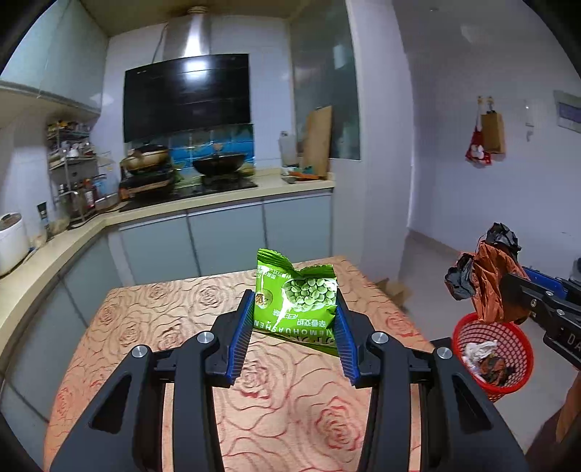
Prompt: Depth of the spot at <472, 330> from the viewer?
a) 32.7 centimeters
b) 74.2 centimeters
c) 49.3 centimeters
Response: a)

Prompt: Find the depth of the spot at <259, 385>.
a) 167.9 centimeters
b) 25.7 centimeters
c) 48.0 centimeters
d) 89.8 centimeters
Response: b)

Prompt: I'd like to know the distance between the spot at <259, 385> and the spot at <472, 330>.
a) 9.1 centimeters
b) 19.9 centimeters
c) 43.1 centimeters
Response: c)

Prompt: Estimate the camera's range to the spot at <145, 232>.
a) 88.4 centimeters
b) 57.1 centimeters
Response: a)

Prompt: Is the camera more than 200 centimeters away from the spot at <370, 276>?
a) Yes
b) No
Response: b)

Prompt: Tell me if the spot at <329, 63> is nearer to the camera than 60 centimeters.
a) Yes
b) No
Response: b)

